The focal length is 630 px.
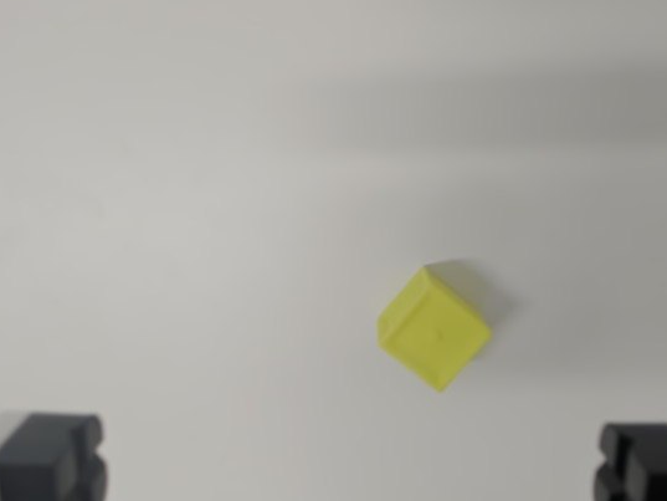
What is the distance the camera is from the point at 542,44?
424mm

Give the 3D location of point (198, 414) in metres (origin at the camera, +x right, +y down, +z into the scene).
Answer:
(-0.103, 0.125, 0.481)

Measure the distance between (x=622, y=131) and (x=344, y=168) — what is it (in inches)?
7.60

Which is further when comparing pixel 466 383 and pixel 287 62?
pixel 466 383

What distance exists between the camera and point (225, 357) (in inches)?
18.59

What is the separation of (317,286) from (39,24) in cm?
25.8

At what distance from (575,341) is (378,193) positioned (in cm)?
18.2

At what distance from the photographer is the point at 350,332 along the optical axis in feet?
1.522

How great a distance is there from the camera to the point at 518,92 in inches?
16.93

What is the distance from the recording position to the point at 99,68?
0.441 metres

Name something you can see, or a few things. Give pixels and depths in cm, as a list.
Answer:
- yellow cube (435, 327): 40.7 cm

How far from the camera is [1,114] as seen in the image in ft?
1.475

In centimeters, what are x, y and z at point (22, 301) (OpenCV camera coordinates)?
(-22.8, 3.8, 47.3)

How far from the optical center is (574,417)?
467 mm

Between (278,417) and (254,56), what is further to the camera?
(278,417)

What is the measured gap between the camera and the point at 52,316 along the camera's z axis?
47.3 centimetres

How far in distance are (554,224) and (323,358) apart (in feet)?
0.636
